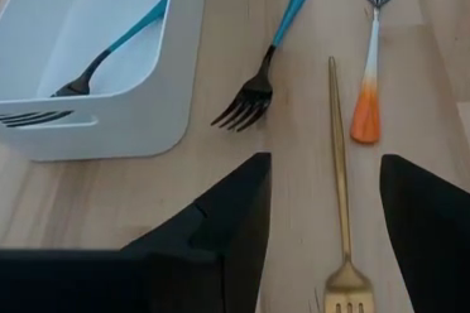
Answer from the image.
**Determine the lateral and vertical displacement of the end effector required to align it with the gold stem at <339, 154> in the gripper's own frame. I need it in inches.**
0.7 right, 2.7 down

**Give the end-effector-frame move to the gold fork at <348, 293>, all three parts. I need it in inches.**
0.7 right, 4.7 down, 3.2 forward

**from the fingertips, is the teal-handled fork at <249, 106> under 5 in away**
no

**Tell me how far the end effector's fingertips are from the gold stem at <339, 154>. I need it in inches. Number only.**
6.6

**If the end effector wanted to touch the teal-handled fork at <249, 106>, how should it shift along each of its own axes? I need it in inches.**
1.8 left, 1.8 down, 7.3 forward

